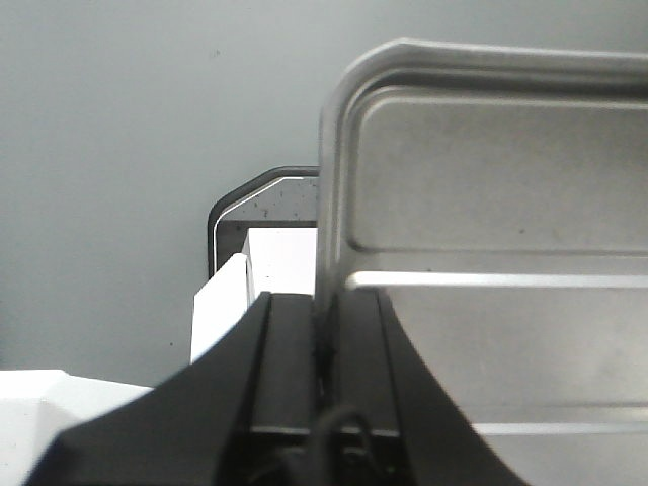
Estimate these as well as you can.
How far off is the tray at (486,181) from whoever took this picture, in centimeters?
11.5
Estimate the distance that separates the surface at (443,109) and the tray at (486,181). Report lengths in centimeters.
2.0
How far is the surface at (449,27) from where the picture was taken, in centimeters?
132.4
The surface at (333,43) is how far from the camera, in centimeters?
122.0
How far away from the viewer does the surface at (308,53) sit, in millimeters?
1036
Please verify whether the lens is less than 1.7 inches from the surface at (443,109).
no
